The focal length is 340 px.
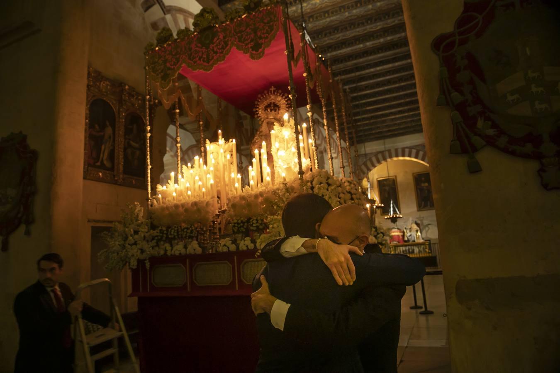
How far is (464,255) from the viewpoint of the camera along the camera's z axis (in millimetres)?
2529

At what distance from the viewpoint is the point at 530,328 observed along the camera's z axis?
91.4 inches

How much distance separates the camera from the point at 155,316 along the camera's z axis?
3.71 metres

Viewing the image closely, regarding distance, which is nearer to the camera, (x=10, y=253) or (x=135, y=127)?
(x=10, y=253)

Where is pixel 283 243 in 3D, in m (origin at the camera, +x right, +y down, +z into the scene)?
(0.01, 0.20, 1.21)

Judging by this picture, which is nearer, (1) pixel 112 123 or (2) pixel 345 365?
(2) pixel 345 365

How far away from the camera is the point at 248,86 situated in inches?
250

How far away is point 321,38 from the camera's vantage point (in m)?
7.48

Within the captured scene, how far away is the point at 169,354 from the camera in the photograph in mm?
3520

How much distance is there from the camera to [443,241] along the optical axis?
8.60 feet

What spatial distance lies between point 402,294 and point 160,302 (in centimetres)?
322

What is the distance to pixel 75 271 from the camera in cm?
500

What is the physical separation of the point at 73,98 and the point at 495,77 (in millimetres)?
5547

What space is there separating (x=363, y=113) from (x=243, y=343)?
10.4m

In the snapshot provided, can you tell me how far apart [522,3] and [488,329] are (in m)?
2.42

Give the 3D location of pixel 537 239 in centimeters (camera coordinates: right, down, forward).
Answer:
(180, 37, 237)

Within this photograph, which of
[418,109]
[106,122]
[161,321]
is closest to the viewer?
[161,321]

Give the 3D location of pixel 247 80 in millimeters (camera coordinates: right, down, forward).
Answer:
(-597, -1918, 6145)

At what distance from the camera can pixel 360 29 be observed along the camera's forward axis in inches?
285

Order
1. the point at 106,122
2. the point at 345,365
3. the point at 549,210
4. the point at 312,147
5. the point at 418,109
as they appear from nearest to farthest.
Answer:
the point at 345,365
the point at 549,210
the point at 312,147
the point at 106,122
the point at 418,109

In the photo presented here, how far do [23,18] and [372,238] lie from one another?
20.9 ft

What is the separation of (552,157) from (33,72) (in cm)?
669

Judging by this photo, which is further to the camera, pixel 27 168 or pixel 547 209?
pixel 27 168
